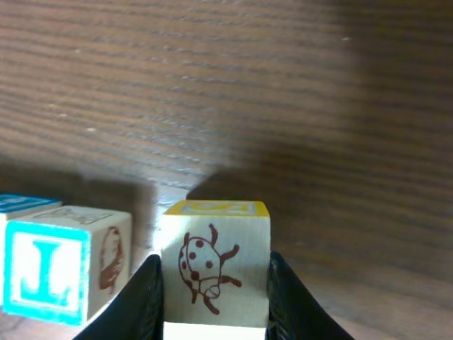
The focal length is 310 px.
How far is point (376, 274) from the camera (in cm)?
10.4
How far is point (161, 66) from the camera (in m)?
0.115
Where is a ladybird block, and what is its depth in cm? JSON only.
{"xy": [217, 246], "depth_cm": 8.4}
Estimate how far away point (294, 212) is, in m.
0.108
